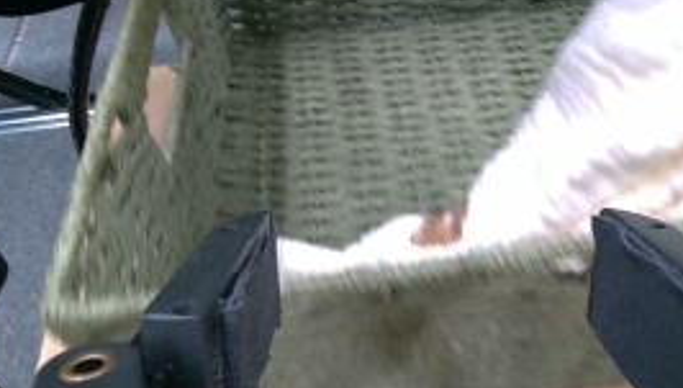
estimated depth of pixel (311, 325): 6.3 inches
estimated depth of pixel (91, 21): 14.4 inches
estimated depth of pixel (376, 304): 6.1 inches
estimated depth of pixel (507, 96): 13.0 inches
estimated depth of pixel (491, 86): 13.3 inches
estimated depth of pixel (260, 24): 14.8 inches
